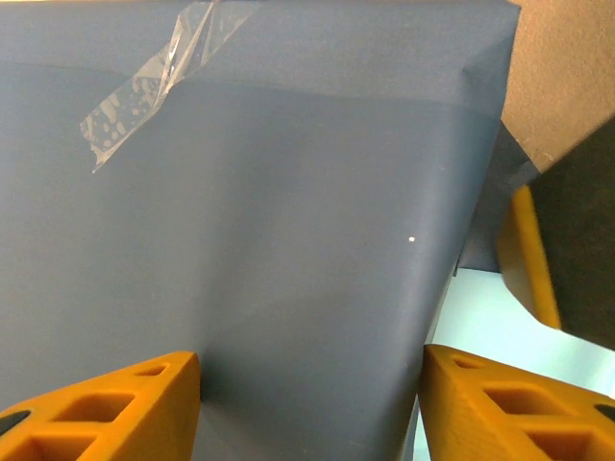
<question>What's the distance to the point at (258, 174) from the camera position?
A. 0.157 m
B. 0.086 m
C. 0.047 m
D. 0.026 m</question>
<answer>B</answer>
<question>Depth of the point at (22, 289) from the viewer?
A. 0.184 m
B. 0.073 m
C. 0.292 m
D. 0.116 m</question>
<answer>D</answer>
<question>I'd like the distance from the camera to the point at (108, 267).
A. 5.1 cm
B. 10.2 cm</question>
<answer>B</answer>
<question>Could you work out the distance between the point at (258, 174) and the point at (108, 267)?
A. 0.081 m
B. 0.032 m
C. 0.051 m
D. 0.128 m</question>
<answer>C</answer>
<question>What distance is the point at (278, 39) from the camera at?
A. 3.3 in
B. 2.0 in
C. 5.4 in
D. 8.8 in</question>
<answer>A</answer>
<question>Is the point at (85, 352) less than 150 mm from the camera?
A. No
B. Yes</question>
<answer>B</answer>
